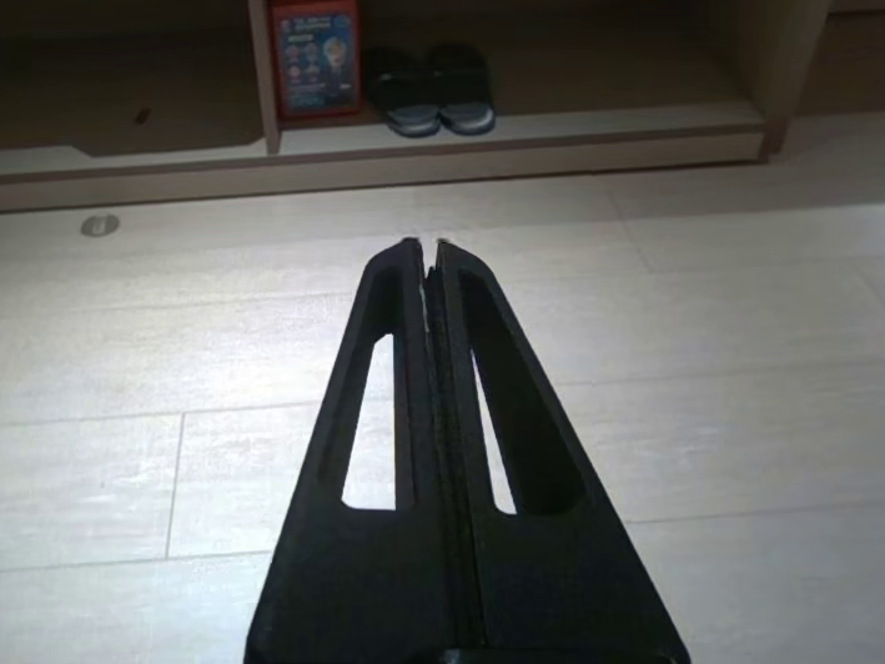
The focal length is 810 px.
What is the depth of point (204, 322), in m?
1.098
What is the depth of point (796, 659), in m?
0.737
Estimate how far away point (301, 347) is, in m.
1.060
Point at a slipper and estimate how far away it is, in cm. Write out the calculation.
Position in the image: (398, 83)
Opposite edges: (369, 99), (433, 85)
Size in the image = sqrt((433 - 369)^2 + (99 - 85)^2) = 66 px
Actual size ≈ 11.0 cm
Depth = focal length * actual size / size in the image = 810 * 11.0 / 66 = 135.0 cm
